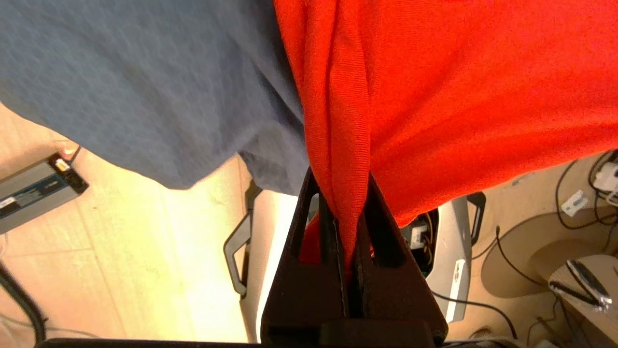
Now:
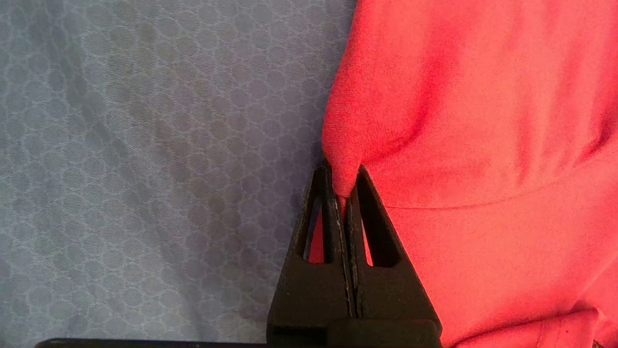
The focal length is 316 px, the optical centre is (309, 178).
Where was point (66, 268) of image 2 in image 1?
out of view
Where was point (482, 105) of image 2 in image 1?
out of view
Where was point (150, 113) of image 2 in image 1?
out of view
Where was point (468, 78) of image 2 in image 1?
out of view
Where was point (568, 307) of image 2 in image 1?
out of view
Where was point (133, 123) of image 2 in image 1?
out of view
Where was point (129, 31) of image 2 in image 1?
out of view
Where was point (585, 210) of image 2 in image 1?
out of view
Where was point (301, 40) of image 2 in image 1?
out of view
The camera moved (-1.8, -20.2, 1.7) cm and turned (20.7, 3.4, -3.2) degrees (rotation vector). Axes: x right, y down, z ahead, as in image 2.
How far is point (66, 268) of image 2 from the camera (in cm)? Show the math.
In image 1: out of view, so can't triangulate
Estimated depth ≈ 11.5 cm
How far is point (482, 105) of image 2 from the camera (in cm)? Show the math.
In image 1: out of view, so can't triangulate
Estimated depth ≈ 13.8 cm
